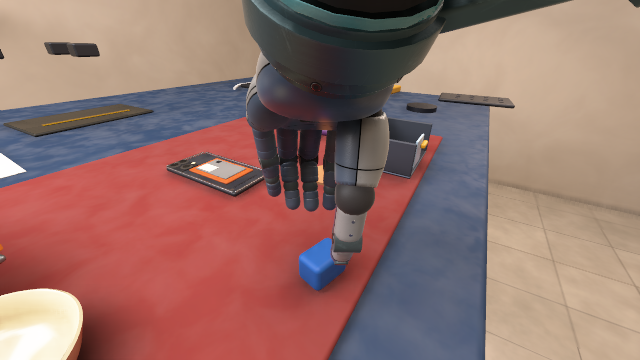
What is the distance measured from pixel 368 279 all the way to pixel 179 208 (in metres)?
0.253

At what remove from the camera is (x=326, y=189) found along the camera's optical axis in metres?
0.226

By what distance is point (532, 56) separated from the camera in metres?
1.635

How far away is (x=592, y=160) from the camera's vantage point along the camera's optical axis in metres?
1.688

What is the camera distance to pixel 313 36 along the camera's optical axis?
2.57 inches

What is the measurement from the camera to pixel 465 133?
66.8 cm

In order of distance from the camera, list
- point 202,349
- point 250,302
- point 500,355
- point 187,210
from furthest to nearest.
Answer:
point 500,355 > point 187,210 > point 250,302 > point 202,349

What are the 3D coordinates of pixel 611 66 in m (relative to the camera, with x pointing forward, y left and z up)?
(1.484, -1.676, 0.653)

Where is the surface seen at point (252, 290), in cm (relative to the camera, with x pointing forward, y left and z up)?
(22.8, 6.0, -9.7)

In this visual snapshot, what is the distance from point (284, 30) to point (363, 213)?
9.9 centimetres

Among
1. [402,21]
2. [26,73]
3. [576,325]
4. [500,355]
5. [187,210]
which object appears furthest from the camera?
[26,73]

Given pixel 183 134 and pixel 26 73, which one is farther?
pixel 26 73

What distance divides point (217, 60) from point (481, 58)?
1.984m

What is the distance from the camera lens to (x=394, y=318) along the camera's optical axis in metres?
0.215

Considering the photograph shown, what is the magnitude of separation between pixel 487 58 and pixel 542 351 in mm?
1694

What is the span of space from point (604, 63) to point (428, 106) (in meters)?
1.490

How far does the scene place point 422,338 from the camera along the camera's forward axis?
0.201m

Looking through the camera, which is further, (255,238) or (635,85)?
(635,85)

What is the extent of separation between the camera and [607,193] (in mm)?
1716

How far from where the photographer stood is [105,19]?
1450 mm

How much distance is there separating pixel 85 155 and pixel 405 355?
0.631 metres

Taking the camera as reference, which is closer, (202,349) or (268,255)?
(202,349)

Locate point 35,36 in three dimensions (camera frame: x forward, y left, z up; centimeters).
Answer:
(124.4, 137.1, 69.2)
